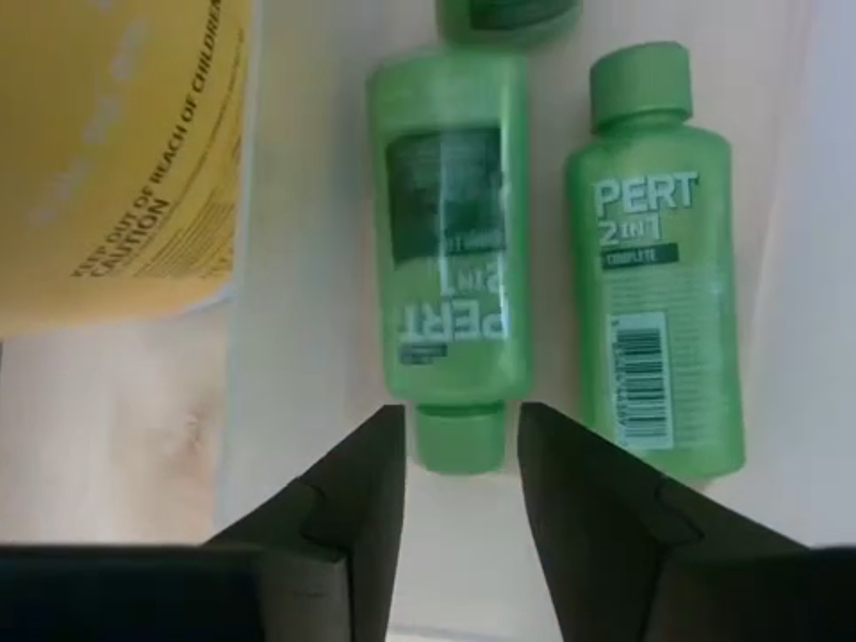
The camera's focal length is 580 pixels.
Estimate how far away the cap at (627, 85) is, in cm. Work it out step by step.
Actual size ~ 2.0 cm
Endpoints: (591, 90), (688, 77)
Size in pixels = sqrt((688 - 591)**2 + (90 - 77)**2) = 98 px
Depth = focal length * actual size / size in pixels = 580 * 2.0 / 98 = 11.8 cm
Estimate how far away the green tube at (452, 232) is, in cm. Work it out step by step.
Actual size ~ 8.9 cm
Endpoints: (445, 50), (462, 472)
Size in pixels = sqrt((462 - 445)**2 + (472 - 50)**2) = 422 px
Depth = focal length * actual size / size in pixels = 580 * 8.9 / 422 = 12.2 cm
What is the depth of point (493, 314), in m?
0.12
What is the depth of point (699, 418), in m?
0.12
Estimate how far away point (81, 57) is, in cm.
6.3
